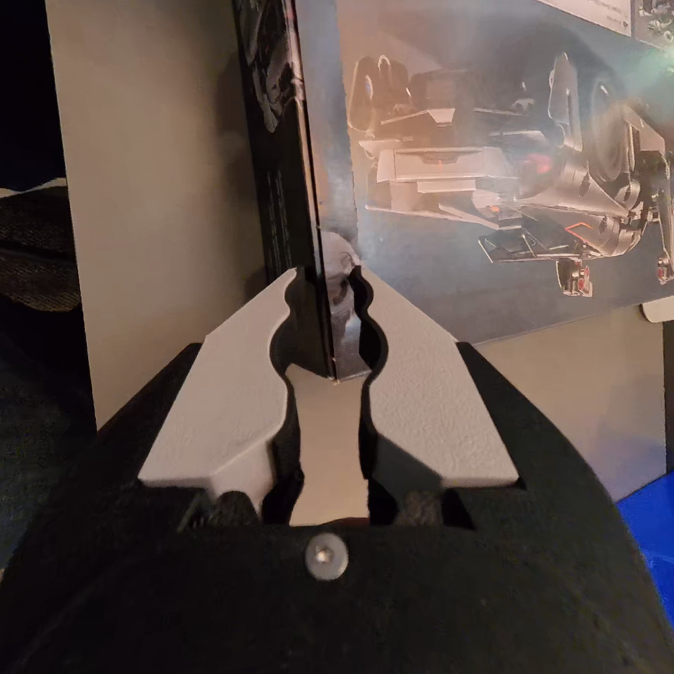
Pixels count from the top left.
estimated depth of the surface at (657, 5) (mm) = 255
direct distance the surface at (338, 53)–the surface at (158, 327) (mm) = 150
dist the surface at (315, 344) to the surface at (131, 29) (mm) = 176
